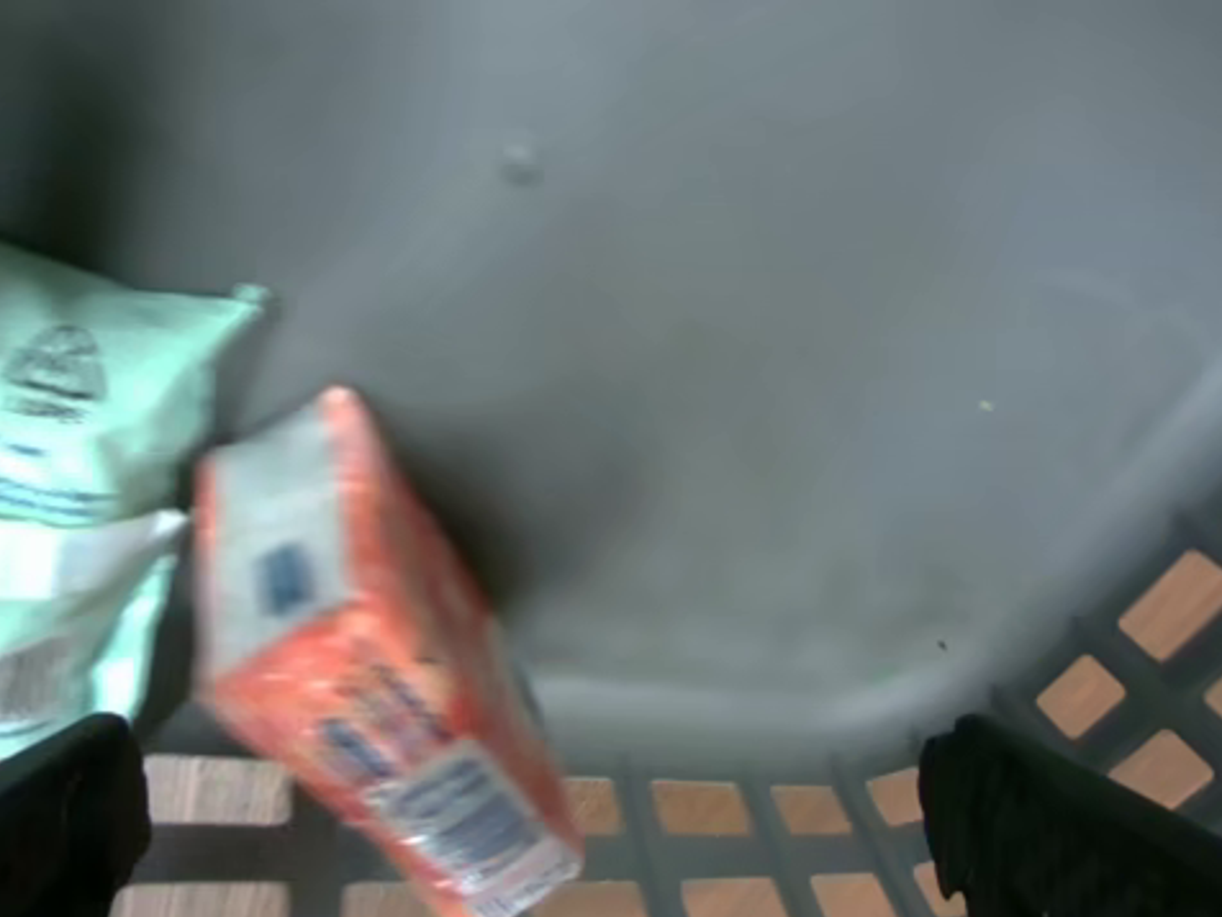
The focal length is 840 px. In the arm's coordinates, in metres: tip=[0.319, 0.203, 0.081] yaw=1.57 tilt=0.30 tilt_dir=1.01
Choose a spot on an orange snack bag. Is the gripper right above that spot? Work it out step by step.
Orange snack bag: pixel (352, 651)
Spot straight below the gripper: (448, 453)
Offset right in the image ≈ -0.019 m
Offset up in the image ≈ 0.008 m (measured parallel to the ground, though from here the point appears below the landing spot)
Image right, in the arm's axes = (cos(yaw), sin(yaw)) = (cos(1.57), sin(1.57)) = (0.001, 1.000)
Image up, in the arm's axes = (-sin(yaw), cos(yaw)) = (-1.000, 0.001)
Move = offset right × image right + offset up × image up = -0.019 × (0.001, 1.000) + 0.008 × (-1.000, 0.001) = (-0.008, -0.019) m
New position = tip + move = (0.319, 0.203) + (-0.008, -0.019) = (0.311, 0.184) m
Distance to move = √((-0.008)² + (-0.019)²) = 0.021 m
Lined up (within 0.02 m)? 0.021 ≥ 0.02, so no
